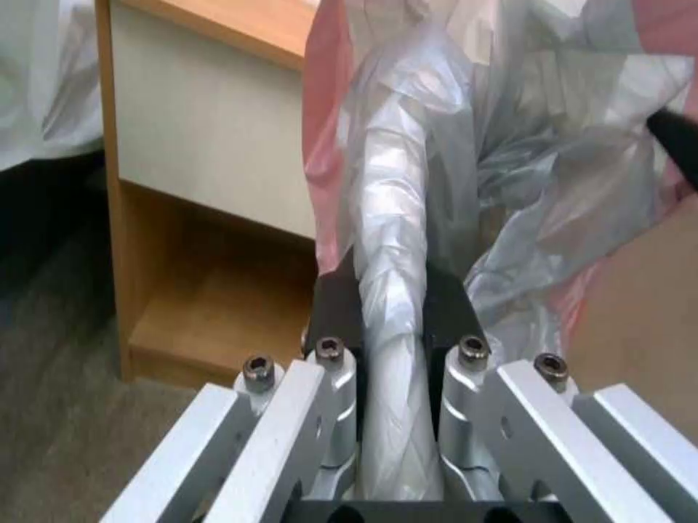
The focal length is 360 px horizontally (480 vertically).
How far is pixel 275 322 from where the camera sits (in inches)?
25.92

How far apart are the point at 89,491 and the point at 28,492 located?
0.201ft

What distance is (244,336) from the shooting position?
2.020 ft

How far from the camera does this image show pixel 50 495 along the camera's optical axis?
1.419ft

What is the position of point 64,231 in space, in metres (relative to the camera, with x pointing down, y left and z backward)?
(-0.045, 0.559, -0.692)

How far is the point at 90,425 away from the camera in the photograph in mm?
495

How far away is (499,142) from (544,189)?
0.025 meters

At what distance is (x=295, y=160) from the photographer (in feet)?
1.321

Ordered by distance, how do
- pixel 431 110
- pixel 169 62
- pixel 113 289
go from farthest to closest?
pixel 113 289 → pixel 169 62 → pixel 431 110

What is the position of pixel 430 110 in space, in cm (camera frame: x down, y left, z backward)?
(-3.6, -2.6, -11.2)

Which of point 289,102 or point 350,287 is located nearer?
point 350,287

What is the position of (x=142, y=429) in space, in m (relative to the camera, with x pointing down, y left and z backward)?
(0.184, 0.302, -0.516)

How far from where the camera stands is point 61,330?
56.6 centimetres

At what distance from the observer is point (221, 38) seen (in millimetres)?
344

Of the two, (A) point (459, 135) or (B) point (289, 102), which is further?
(B) point (289, 102)

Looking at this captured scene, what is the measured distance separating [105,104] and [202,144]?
10.7 centimetres

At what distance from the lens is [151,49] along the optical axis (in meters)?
0.356

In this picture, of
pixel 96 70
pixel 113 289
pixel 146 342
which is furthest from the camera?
pixel 113 289

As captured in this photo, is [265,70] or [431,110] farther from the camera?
[265,70]

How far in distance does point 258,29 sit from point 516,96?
31.9cm

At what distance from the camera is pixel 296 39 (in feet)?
1.295

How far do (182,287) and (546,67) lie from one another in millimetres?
633

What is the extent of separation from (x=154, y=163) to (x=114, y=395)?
29.7 centimetres
